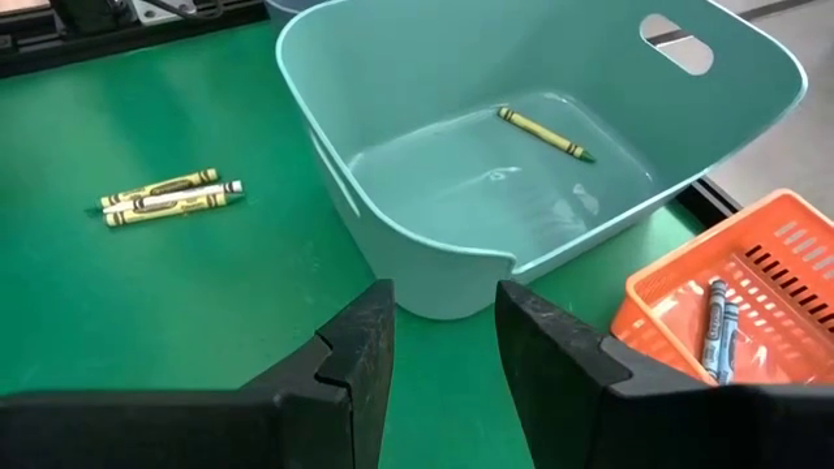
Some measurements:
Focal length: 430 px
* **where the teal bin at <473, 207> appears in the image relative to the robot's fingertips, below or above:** above
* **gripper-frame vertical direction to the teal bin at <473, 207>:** down
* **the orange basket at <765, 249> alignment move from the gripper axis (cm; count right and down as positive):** [23, 6]
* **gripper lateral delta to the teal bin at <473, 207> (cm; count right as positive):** 3
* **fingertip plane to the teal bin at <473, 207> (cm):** 21
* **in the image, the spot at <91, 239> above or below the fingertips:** above
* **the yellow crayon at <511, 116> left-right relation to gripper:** right
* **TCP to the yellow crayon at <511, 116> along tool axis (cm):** 28
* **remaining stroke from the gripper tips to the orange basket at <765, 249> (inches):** 7
